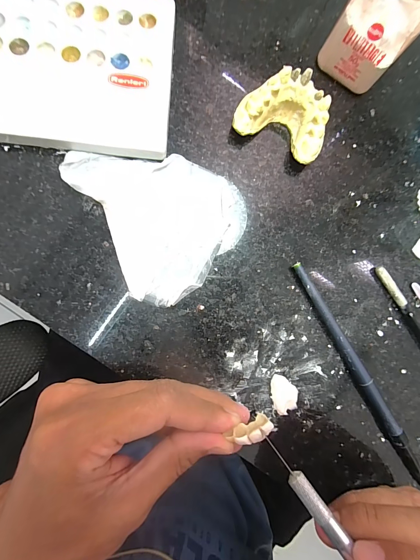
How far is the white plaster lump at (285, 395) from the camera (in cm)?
16.6
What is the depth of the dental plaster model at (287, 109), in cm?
16.3
